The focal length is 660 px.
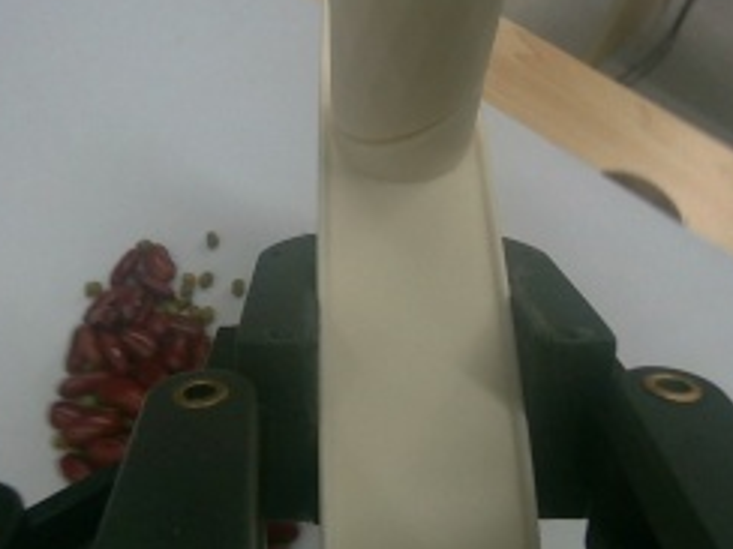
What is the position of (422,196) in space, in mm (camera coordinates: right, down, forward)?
(8, -11, 94)

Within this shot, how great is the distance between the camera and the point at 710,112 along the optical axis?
149.7 cm

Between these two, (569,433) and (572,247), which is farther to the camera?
(572,247)

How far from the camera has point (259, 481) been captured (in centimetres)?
6.3

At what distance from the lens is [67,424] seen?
17.7cm

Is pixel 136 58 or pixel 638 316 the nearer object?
pixel 638 316

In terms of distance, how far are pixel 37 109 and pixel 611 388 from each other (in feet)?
0.785

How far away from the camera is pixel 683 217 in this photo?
1.024 feet

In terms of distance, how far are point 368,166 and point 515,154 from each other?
0.205 m

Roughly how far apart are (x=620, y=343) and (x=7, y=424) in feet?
0.660

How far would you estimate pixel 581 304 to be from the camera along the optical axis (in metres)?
0.086

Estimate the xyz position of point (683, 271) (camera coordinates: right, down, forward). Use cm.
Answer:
(12.8, -0.1, 26.6)

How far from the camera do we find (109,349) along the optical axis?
0.616ft

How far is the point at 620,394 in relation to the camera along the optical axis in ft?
0.239

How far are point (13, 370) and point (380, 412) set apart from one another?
14.9 cm

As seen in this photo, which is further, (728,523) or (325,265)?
(325,265)

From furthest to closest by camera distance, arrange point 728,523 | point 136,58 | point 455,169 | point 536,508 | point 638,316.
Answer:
1. point 136,58
2. point 638,316
3. point 455,169
4. point 536,508
5. point 728,523

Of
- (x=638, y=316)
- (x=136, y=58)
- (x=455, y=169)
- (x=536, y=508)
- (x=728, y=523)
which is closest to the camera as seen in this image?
(x=728, y=523)

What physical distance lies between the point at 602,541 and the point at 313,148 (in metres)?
0.210

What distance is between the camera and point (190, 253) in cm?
22.2

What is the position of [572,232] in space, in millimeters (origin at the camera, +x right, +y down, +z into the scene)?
(83, -17, 266)

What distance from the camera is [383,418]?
0.079m
